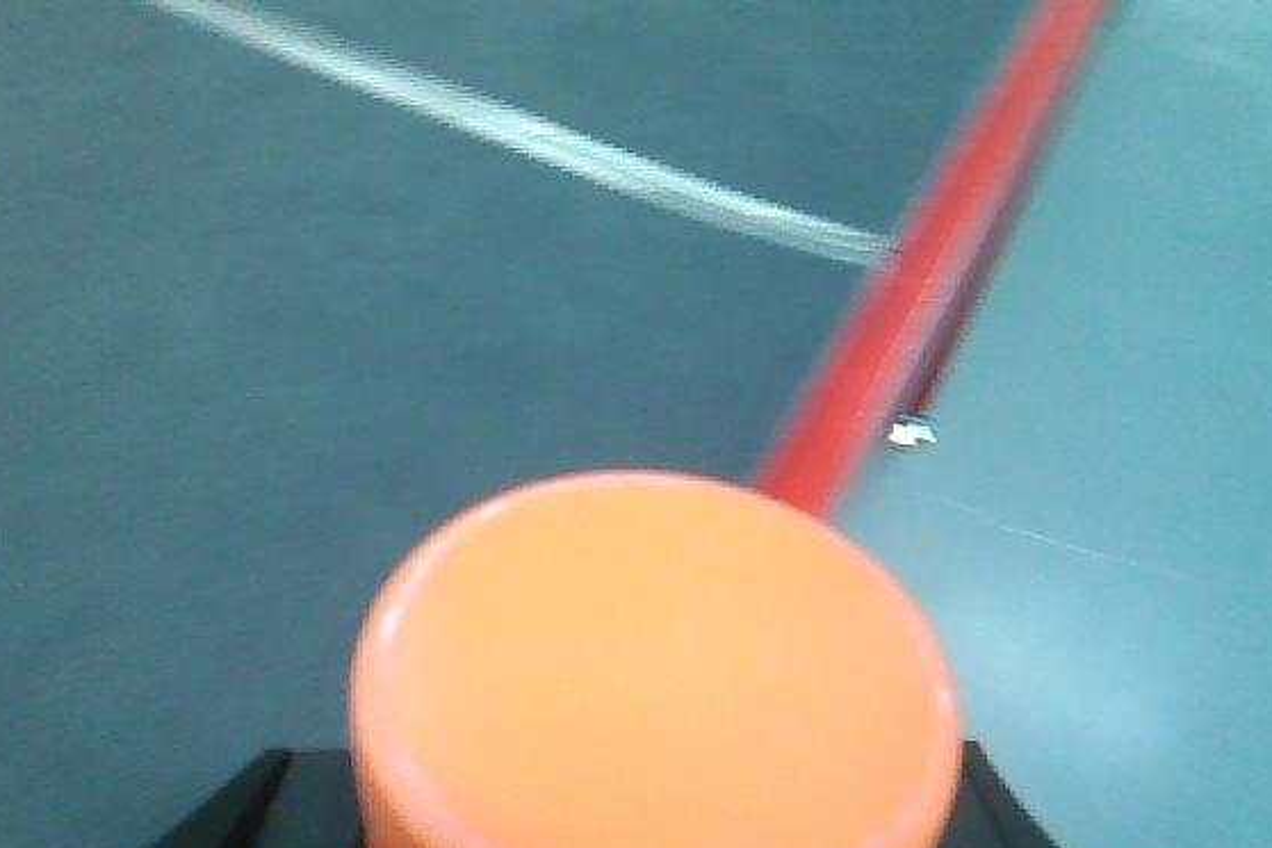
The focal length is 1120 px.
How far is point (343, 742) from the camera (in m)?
0.411
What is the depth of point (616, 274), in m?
0.625
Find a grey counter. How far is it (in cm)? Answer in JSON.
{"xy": [242, 409], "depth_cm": 53.0}
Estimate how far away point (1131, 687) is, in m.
1.510
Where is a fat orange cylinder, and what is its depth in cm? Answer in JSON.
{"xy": [650, 685], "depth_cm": 9.0}
